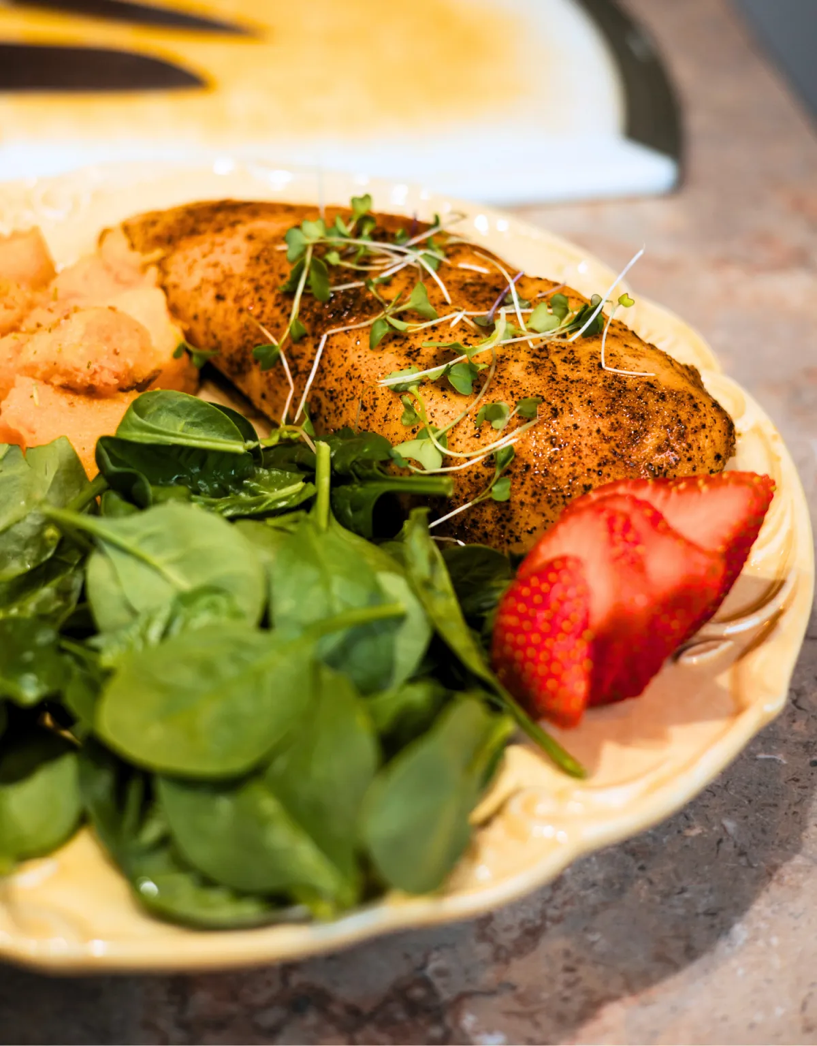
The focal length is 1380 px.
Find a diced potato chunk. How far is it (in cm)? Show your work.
Pixel: (93, 353)
Edge pixels: (20, 353), (167, 353)
Size in pixels = 167 − 20 = 147 px
Actual size ≈ 3.8 cm
Depth = focal length × actual size / size in pixels = 1380 × 3.8 / 147 = 35.7 cm
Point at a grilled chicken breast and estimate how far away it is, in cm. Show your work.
Pixel: (348, 372)
Edge pixels: (122, 226), (721, 468)
Size in pixels = √((721 − 122)² + (468 − 226)²) = 646 px
Actual size ≈ 16.0 cm
Depth = focal length × actual size / size in pixels = 1380 × 16.0 / 646 = 34.2 cm
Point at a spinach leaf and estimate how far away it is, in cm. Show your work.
Pixel: (286, 807)
Edge pixels: (214, 879), (370, 728)
Size in pixels = √((370 − 214)² + (879 − 728)²) = 217 px
Actual size ≈ 4.0 cm
Depth = focal length × actual size / size in pixels = 1380 × 4.0 / 217 = 25.4 cm
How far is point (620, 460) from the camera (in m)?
0.322
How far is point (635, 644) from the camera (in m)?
0.281
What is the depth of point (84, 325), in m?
0.354
